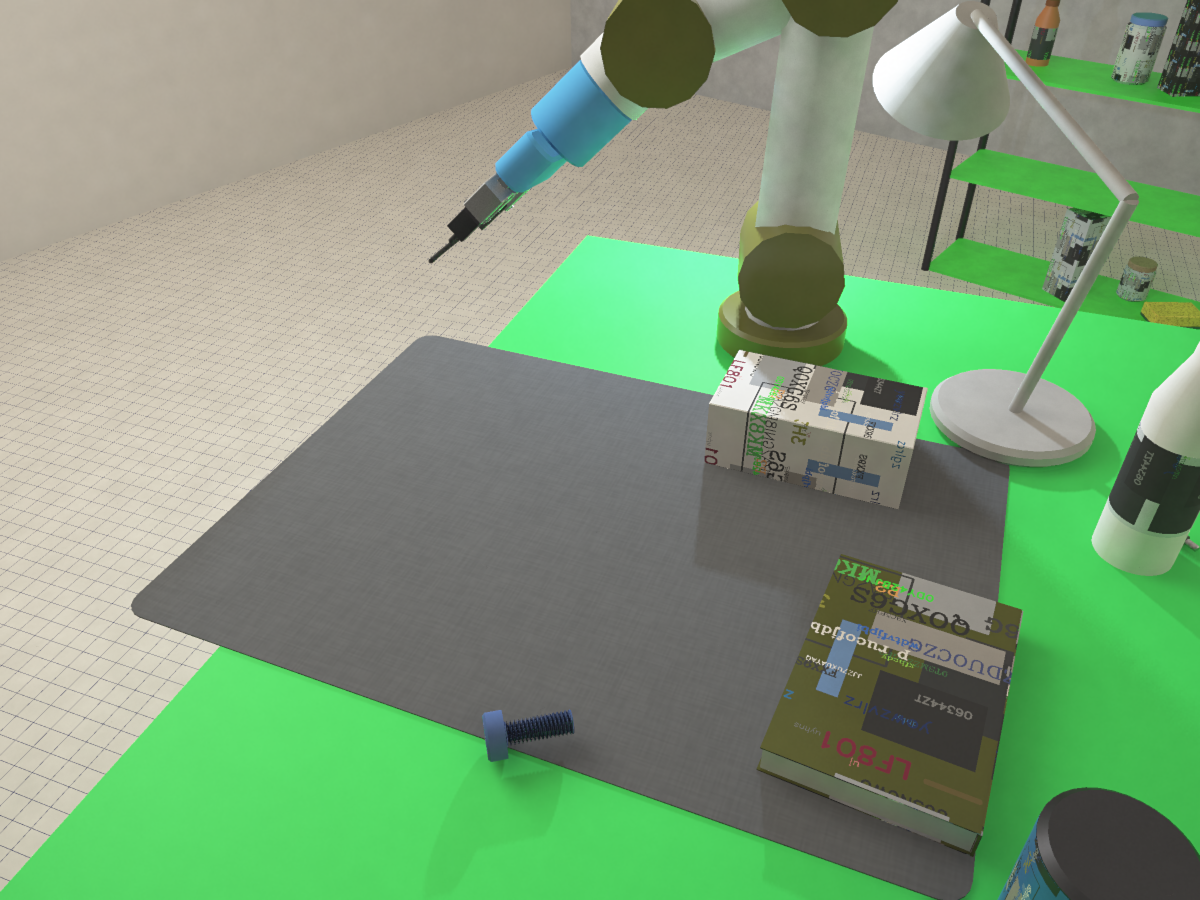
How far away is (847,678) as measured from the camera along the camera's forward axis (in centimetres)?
62.4

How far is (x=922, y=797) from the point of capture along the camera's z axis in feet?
1.818

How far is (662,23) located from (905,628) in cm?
55.4

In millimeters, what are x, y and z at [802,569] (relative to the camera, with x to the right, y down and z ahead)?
(159, 94, 739)

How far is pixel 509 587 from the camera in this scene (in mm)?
724

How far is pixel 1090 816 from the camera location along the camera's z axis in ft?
1.479

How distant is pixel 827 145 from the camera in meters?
0.855

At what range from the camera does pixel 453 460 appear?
85.1 cm

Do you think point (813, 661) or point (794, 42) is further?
point (794, 42)

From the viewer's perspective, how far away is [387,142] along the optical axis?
3350 millimetres

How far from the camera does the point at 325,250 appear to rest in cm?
264.5

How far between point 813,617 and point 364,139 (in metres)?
3.113

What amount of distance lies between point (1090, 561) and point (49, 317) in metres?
2.405

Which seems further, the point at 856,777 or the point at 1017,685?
the point at 1017,685

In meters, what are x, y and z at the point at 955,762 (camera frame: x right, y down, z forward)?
(0.216, 0.190, 0.573)

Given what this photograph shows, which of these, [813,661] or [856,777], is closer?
[856,777]

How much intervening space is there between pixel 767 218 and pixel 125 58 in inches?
96.38
